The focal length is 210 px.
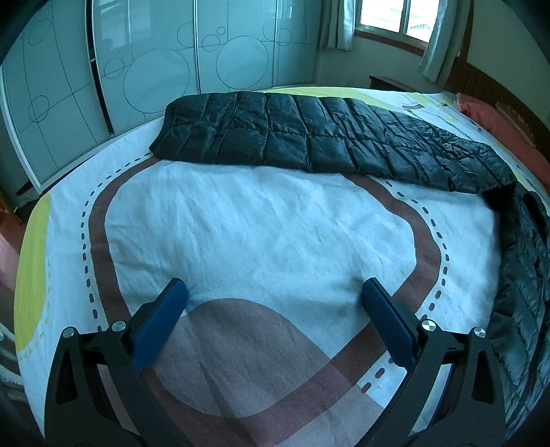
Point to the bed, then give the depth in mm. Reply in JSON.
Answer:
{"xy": [261, 220], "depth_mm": 134}

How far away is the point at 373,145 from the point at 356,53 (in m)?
2.11

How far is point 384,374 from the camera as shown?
0.08 m

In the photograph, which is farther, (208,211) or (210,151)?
(210,151)

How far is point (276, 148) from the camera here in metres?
0.17

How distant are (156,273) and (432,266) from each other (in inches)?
6.93

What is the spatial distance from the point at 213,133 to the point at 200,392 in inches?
7.93

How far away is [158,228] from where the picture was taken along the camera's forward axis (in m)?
0.13

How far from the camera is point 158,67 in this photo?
1006 millimetres

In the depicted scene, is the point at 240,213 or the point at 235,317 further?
the point at 240,213

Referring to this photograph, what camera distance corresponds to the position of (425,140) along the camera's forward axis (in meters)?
0.21

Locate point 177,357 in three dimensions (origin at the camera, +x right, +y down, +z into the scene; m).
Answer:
(-0.046, 0.064, 0.080)

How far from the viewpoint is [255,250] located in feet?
0.40

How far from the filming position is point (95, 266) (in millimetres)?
106

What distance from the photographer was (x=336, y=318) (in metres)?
0.10

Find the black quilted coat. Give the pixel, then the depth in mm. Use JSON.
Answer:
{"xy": [309, 138], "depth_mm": 184}

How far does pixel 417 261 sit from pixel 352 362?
0.259 ft

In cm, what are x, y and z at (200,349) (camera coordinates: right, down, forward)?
(-3.5, 5.9, 8.4)

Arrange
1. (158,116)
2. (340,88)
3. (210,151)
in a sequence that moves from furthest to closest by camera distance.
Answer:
(158,116), (340,88), (210,151)
